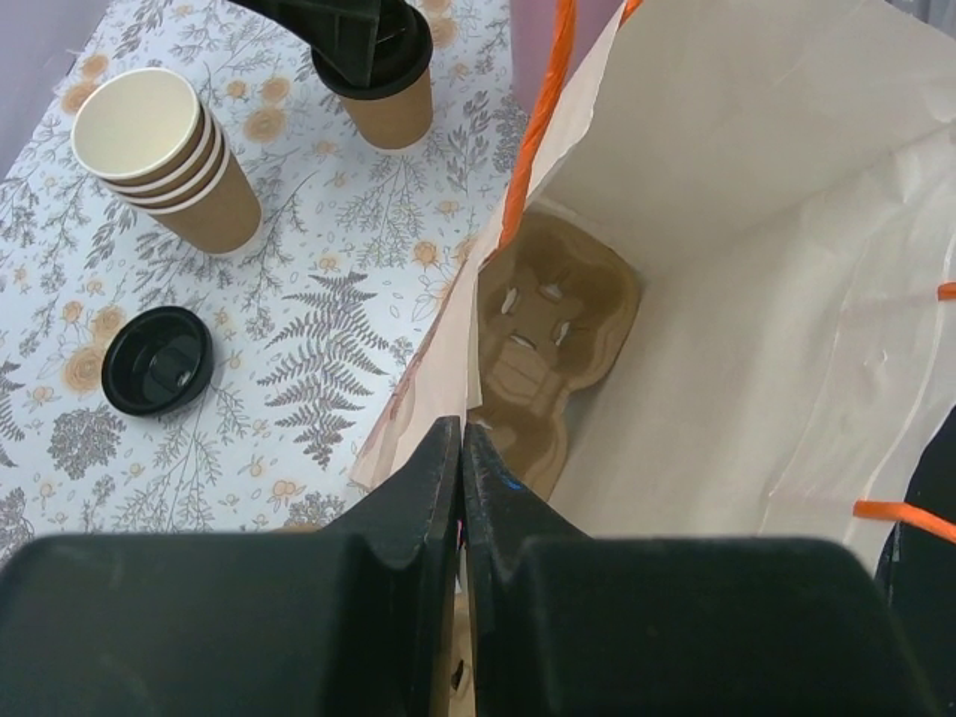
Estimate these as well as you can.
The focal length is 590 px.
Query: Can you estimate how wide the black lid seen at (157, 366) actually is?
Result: about 91 mm
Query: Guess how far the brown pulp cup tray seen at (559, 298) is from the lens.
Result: about 402 mm
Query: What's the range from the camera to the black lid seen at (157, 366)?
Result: about 460 mm
